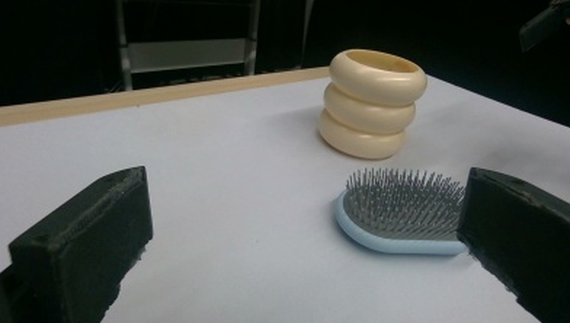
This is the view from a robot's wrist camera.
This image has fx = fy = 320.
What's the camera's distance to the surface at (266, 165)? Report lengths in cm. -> The depth is 31.8 cm.
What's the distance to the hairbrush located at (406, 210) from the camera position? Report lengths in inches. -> Roughly 9.9 in.
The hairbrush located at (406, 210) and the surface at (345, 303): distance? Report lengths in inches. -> roughly 3.5 in
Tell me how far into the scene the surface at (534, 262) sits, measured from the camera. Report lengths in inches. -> About 2.8 in.
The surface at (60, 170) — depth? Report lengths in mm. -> Somewhere near 264 mm.
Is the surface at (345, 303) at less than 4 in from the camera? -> No.
